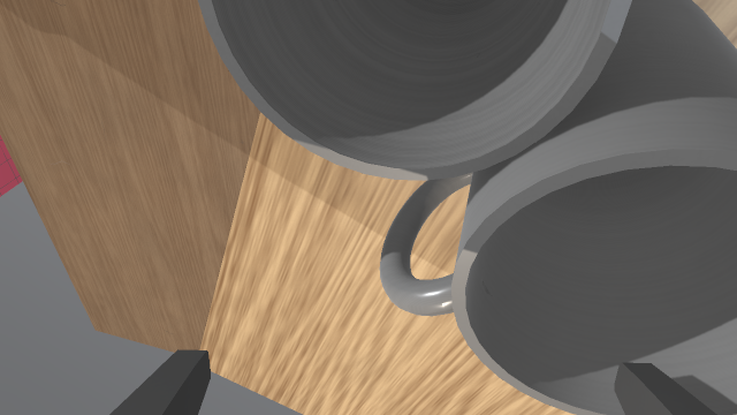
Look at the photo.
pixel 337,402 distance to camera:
14 inches.
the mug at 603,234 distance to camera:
7 inches.
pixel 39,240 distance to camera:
63 inches.
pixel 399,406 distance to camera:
13 inches.
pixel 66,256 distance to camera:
13 inches.
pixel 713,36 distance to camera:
5 inches.
